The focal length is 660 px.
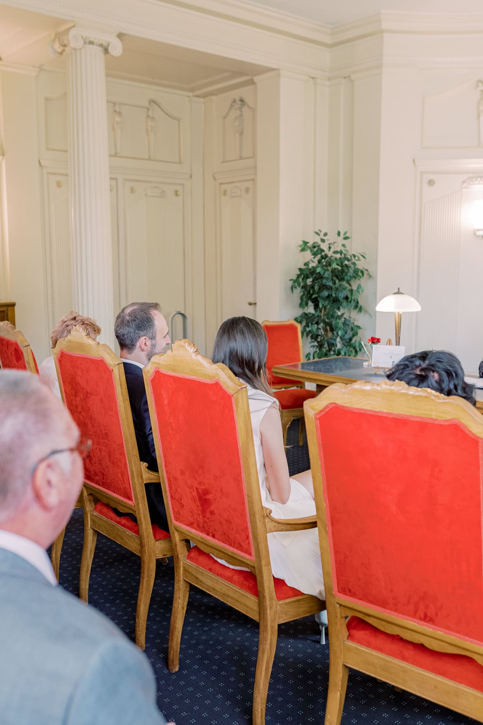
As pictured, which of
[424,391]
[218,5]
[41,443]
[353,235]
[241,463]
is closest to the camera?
[41,443]

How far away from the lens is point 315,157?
7207mm

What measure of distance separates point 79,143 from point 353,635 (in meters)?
4.73

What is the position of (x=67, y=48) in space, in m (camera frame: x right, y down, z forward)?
(-1.40, -2.54, 5.38)

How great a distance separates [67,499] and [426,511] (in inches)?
40.5

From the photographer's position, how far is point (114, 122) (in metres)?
7.27

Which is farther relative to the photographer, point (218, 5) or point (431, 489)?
point (218, 5)

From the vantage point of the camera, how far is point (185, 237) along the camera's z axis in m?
8.09

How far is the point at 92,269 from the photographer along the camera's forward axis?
18.4ft

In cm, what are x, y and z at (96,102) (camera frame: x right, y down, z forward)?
(-119, -212, 543)

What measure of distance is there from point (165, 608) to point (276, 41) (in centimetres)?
568

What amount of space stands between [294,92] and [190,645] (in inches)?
229

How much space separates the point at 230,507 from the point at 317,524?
0.35 meters

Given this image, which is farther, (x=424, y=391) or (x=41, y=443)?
(x=424, y=391)

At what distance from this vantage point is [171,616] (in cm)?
265

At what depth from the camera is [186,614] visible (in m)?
2.85

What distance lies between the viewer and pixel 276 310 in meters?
7.13

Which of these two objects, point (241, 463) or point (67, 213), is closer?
point (241, 463)

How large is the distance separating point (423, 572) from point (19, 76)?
6.41 metres

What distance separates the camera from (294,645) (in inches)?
102

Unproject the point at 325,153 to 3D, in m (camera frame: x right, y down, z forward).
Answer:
(0.91, -2.28, 7.25)

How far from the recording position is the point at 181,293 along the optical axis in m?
8.13

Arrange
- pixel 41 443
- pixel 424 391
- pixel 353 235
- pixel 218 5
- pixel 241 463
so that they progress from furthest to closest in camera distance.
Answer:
pixel 353 235 > pixel 218 5 > pixel 241 463 > pixel 424 391 > pixel 41 443
